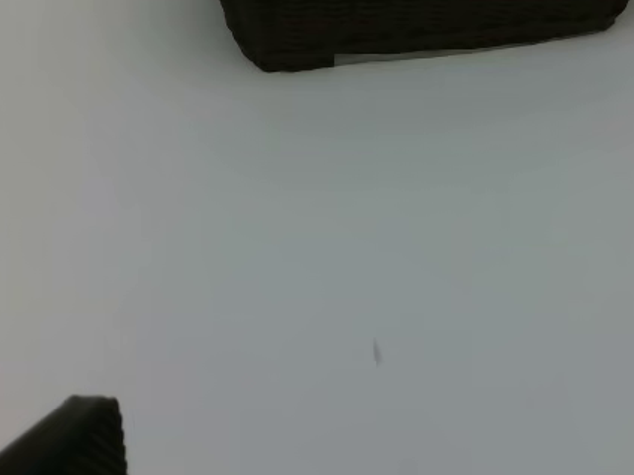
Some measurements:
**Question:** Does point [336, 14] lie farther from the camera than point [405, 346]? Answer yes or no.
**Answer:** Yes

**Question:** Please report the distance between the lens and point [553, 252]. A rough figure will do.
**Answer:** 45cm

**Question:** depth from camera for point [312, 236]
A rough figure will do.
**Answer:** 46cm

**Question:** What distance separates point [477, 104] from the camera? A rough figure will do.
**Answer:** 51cm

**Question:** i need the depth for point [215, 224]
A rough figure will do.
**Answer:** 47cm

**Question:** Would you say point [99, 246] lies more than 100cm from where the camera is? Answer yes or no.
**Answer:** No

